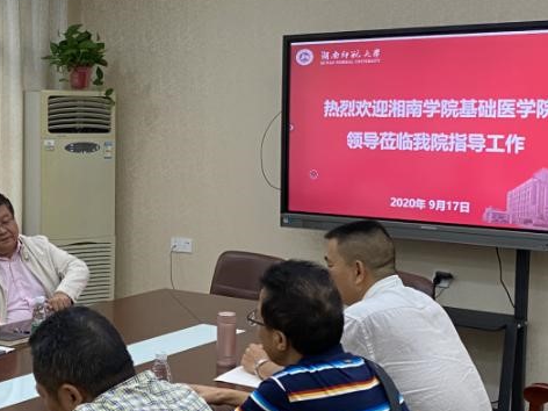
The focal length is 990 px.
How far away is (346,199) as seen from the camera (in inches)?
209

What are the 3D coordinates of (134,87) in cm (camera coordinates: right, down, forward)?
(-89, -76, 627)

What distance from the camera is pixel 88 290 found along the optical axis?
20.2 feet

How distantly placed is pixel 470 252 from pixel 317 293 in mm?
3173

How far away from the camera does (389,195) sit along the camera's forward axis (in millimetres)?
5180

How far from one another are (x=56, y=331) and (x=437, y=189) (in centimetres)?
346

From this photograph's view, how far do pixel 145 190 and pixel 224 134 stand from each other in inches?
27.7

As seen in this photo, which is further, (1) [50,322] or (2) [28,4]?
(2) [28,4]

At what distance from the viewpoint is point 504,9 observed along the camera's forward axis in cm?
511

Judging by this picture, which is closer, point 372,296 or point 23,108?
point 372,296

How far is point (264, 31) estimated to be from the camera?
227 inches

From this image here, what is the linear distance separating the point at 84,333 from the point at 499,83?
3.46 m

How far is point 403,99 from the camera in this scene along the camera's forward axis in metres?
5.10

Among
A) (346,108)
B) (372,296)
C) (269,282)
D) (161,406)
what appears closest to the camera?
(161,406)

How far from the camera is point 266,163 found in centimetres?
579

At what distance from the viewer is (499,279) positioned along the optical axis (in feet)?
16.9

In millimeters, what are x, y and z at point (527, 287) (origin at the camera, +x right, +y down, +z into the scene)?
(1187, 389, 4928)

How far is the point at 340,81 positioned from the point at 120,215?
1.88m

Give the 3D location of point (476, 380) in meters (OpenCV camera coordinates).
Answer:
(0.51, 0.45, 2.64)

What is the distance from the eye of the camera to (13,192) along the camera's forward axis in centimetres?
594

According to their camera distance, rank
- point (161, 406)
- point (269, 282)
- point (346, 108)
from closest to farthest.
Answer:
point (161, 406) → point (269, 282) → point (346, 108)

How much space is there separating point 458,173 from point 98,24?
8.79 feet
